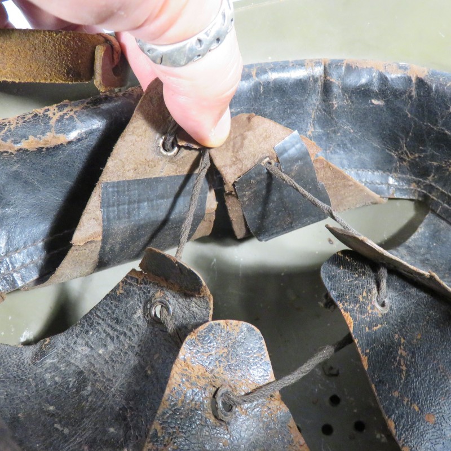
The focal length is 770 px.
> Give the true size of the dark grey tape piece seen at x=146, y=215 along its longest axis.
About 3.5 cm
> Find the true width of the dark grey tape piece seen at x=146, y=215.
About 2.3 cm
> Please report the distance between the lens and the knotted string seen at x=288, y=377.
About 18.6 cm
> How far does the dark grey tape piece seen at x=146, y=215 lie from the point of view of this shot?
About 22.3 cm
